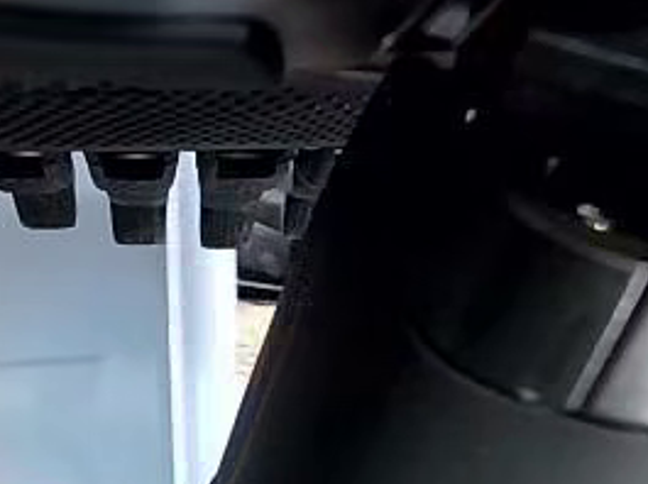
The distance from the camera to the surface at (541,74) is 0.058 metres.
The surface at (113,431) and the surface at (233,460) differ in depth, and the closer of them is the surface at (233,460).
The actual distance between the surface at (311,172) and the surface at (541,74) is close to 0.094 metres.
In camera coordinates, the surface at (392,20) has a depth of 0.059 metres.
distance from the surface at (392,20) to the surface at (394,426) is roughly 0.031 metres
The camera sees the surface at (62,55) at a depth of 0.061 metres.
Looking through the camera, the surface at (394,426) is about 0.058 metres away.
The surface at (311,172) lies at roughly 0.150 metres from the camera.
